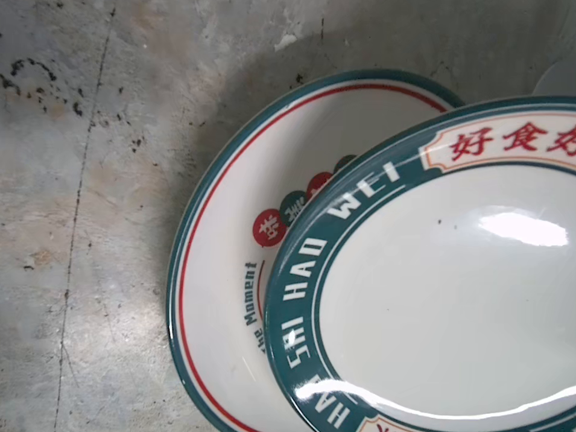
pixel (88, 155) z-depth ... 16.9 centimetres.
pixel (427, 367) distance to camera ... 20.5 centimetres.
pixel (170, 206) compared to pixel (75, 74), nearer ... Pixel (75, 74).
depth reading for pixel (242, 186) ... 18.6 centimetres.
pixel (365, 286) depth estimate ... 18.7 centimetres.
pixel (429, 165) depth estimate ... 15.9 centimetres.
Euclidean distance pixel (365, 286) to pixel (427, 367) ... 5.6 centimetres.
